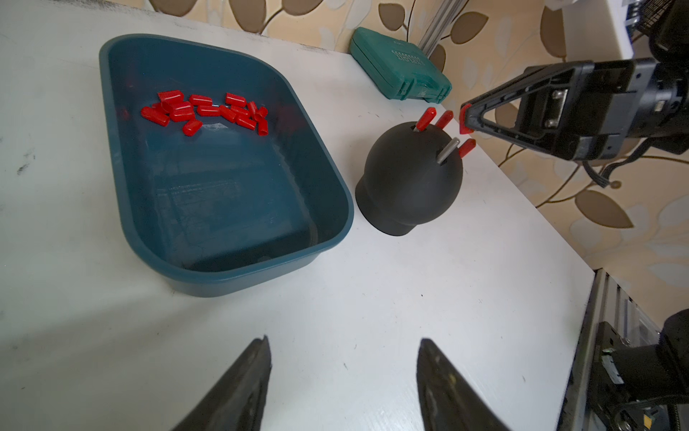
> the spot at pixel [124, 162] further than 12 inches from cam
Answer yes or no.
no
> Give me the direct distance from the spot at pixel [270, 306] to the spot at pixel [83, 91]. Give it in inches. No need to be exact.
approximately 11 inches
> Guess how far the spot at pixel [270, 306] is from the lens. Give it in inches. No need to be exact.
approximately 8 inches
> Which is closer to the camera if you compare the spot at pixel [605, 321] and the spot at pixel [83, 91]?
the spot at pixel [83, 91]
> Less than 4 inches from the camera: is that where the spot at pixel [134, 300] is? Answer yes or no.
no
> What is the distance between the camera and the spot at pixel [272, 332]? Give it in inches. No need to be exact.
approximately 8 inches
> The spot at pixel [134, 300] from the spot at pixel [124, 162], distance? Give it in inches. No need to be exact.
approximately 4 inches
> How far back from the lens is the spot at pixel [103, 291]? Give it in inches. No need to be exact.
approximately 7 inches
